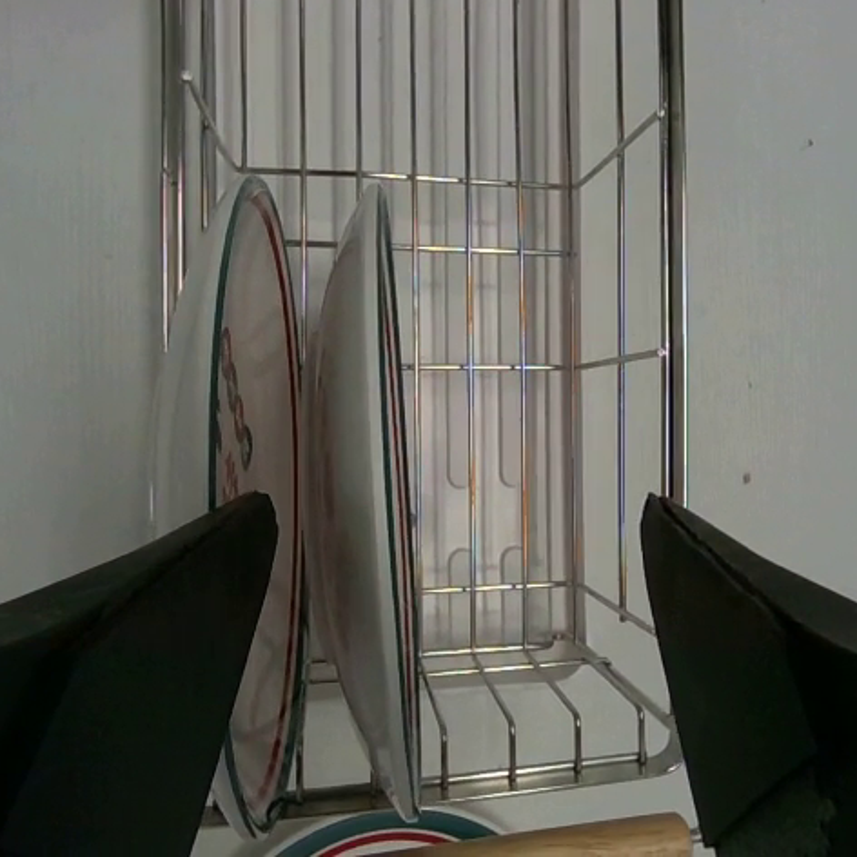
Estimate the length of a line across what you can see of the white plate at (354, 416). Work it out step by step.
Real span ≈ 13.2 cm
Edges: (340, 242), (374, 770)
Span in pixels = √((374 - 340)² + (770 - 242)²) = 529 px
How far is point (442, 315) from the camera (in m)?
0.376
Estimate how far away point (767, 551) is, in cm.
42.6
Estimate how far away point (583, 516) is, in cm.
39.3
